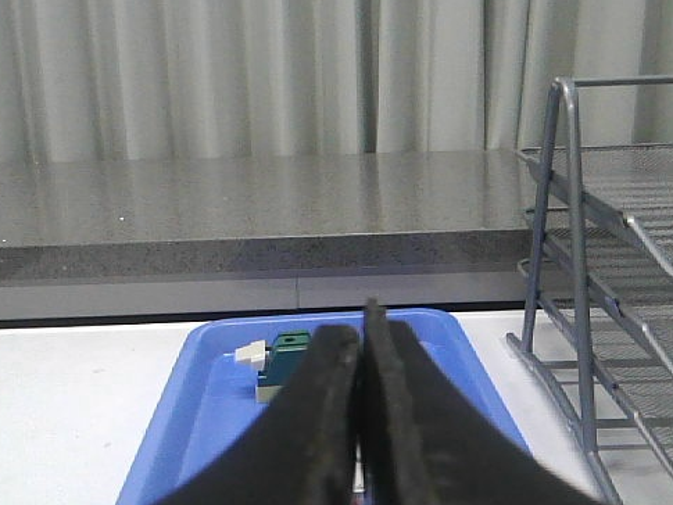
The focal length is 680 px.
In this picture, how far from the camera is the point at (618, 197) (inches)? approximately 23.6 inches
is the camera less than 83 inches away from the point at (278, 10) yes
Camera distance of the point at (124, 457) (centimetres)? approximately 52.7 centimetres
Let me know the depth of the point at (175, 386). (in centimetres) approximately 56.9 centimetres
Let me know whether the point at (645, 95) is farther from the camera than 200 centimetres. no
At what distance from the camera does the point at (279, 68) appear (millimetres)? approximately 1232 millimetres
